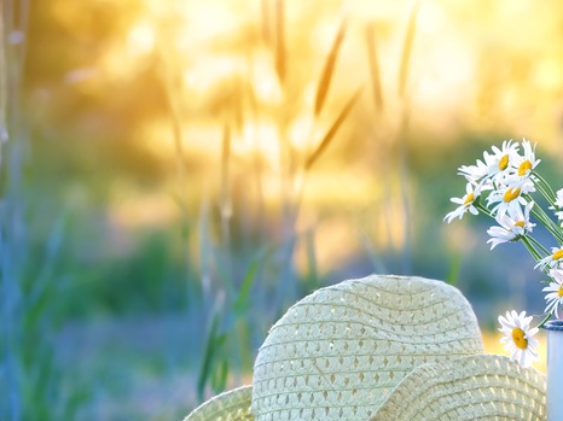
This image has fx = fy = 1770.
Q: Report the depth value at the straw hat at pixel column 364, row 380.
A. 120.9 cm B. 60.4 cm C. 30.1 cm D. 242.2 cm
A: A
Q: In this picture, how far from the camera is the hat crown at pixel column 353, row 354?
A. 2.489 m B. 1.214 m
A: B
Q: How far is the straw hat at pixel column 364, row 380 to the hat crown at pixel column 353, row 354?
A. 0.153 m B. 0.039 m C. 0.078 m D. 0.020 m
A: D
